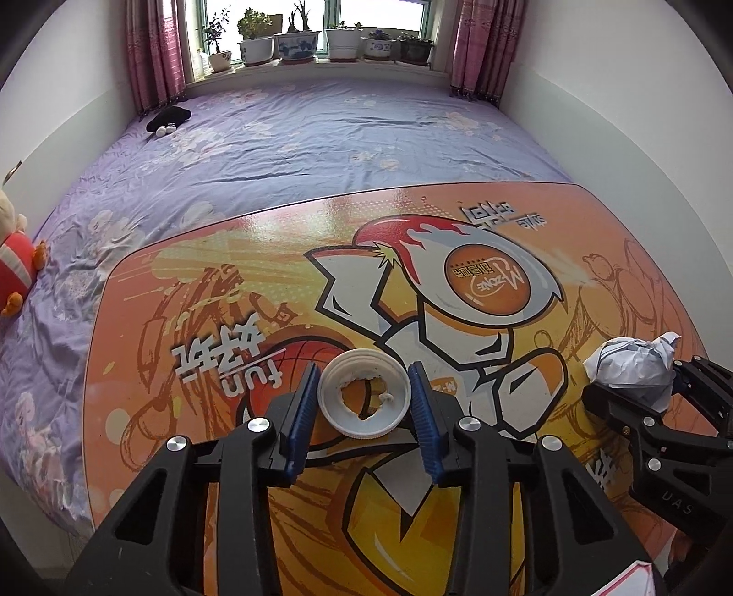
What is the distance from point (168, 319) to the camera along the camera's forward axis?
0.142 metres

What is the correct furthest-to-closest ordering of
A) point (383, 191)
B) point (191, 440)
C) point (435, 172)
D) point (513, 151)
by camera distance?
point (513, 151), point (435, 172), point (383, 191), point (191, 440)

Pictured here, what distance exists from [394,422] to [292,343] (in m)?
0.064

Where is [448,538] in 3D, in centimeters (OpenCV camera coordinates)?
(3.6, 10.2, 8.6)

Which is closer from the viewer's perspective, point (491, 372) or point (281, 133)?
point (491, 372)

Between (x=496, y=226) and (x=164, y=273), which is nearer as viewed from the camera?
(x=164, y=273)

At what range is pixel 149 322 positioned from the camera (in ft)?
0.457

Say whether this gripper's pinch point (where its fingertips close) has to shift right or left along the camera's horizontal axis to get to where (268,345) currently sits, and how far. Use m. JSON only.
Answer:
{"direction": "left", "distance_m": 0.049}

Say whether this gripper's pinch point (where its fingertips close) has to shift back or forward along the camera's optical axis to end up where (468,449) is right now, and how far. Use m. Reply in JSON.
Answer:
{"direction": "back", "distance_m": 0.062}

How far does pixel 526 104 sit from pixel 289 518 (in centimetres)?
159.3

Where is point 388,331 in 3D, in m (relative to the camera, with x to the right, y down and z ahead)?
(0.012, 0.015, 0.146)

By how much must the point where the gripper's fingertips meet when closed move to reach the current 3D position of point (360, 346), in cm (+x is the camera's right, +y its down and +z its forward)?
(-0.2, -1.3, 0.9)

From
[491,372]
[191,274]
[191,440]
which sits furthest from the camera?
[191,274]

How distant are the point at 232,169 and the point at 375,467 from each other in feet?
2.718

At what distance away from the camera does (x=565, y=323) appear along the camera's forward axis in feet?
0.502

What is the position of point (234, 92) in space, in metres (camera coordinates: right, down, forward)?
(-0.721, -1.153, 1.102)

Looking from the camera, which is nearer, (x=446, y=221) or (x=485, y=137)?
(x=446, y=221)

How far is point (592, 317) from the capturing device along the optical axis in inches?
6.19

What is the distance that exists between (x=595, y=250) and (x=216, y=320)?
323 mm

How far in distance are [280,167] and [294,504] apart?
776 millimetres

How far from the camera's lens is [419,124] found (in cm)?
93.4

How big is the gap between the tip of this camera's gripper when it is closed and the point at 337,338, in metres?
0.024

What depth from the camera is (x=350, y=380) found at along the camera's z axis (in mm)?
127

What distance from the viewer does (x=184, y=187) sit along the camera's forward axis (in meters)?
0.629

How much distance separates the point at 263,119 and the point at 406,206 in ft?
3.431

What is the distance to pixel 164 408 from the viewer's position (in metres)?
0.111

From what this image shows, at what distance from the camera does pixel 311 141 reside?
785mm
